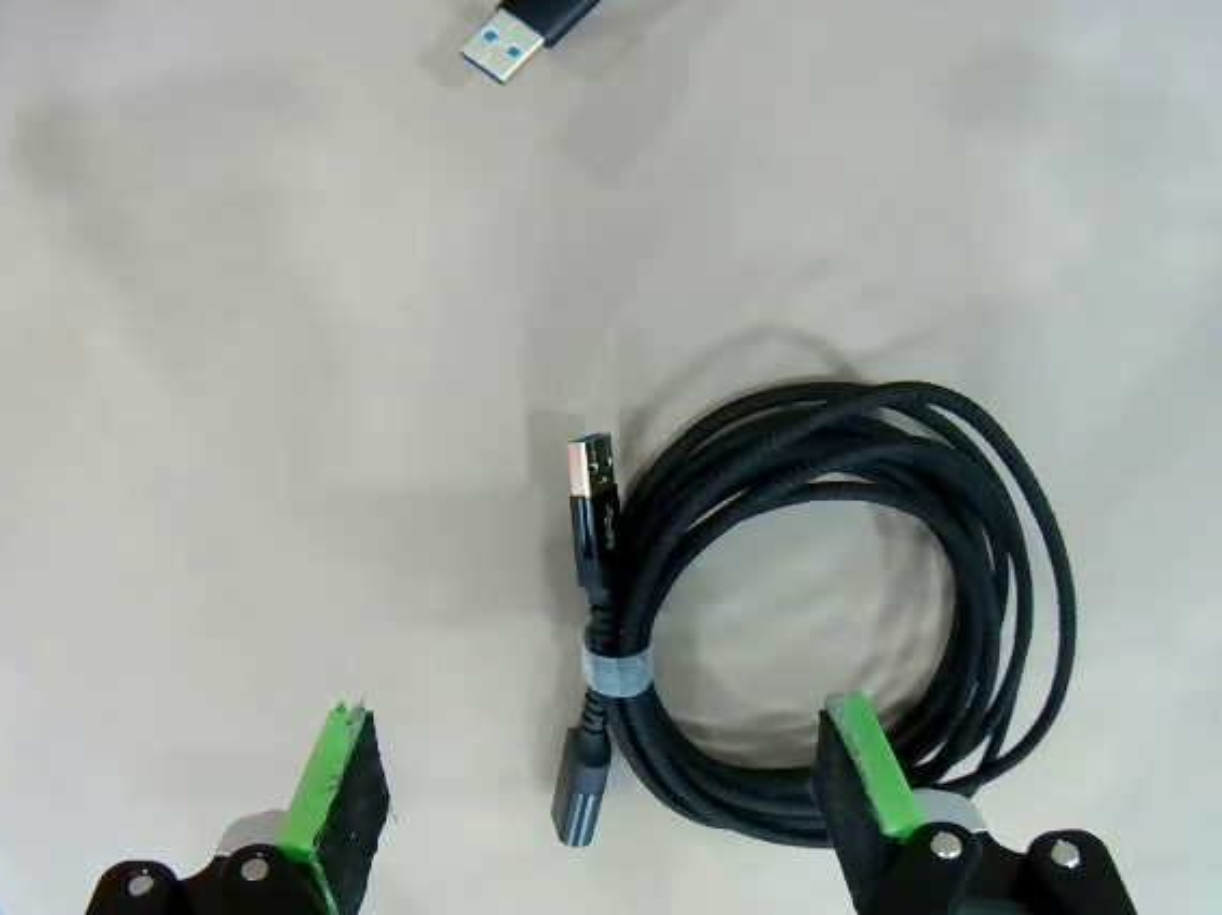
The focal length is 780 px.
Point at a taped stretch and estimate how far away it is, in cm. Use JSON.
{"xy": [614, 674], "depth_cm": 17.8}
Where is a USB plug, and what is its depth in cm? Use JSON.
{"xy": [592, 475], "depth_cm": 16.9}
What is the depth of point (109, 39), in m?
0.141
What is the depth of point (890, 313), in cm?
17.8
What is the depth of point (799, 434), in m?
0.165
